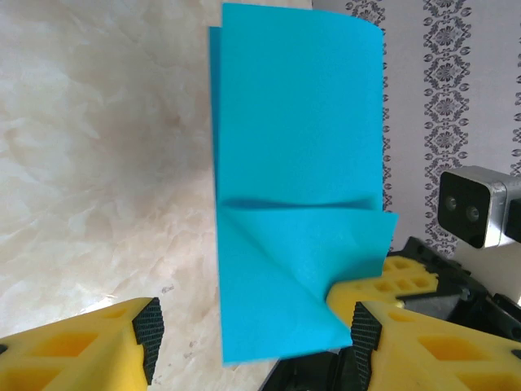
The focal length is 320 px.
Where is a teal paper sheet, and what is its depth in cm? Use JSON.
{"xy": [295, 73], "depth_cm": 16.3}
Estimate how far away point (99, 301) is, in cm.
23.3
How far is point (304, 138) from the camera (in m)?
0.170
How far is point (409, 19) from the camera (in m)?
0.558
